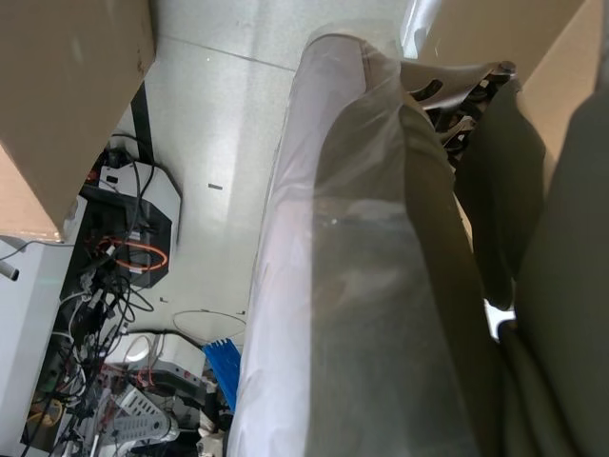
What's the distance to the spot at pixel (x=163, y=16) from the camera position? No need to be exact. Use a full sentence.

The camera sees the spot at pixel (x=163, y=16) at a depth of 25 in.

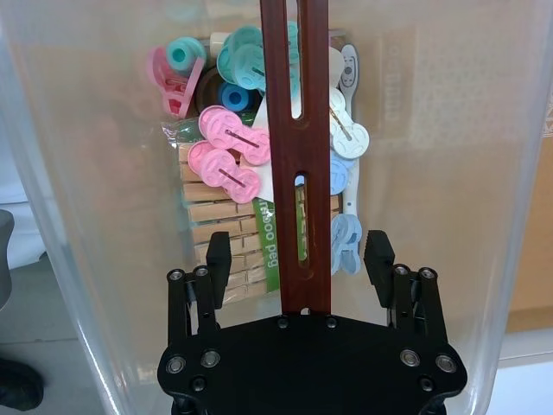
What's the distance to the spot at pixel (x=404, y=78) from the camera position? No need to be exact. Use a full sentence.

The camera sees the spot at pixel (x=404, y=78) at a depth of 11 in.

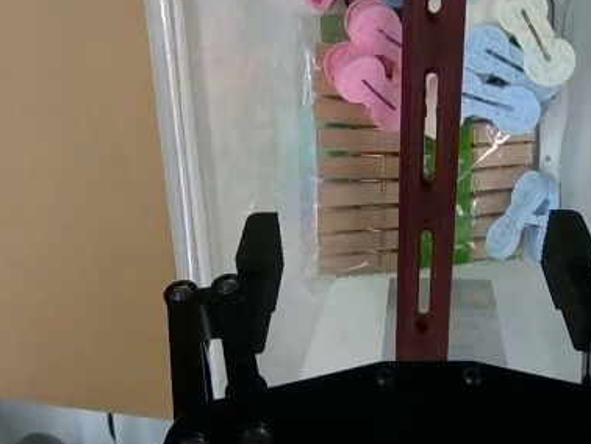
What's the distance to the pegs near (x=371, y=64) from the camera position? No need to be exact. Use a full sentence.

The camera sees the pegs near (x=371, y=64) at a depth of 12 in.

